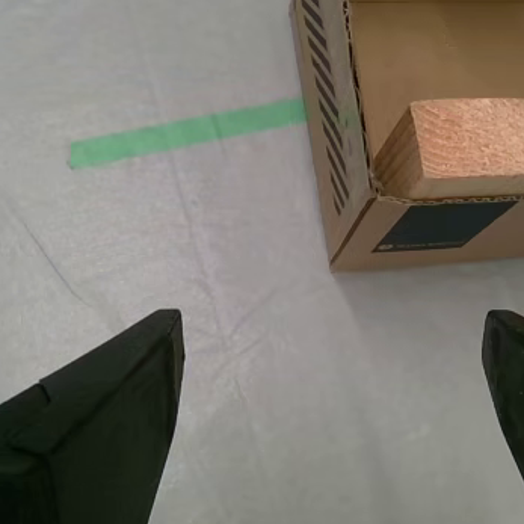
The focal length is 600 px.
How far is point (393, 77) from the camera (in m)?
0.403
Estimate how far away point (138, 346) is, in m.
0.087
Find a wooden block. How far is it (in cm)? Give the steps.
Position in the image: (450, 148)
Edge pixels: (462, 98), (467, 195)
Size in pixels = √((467 - 462)² + (195 - 98)²) = 97 px
Real size ≈ 4.1 cm
Depth = focal length · real size / size in pixels = 600 · 4.1 / 97 = 25.4 cm
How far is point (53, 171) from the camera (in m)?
0.360
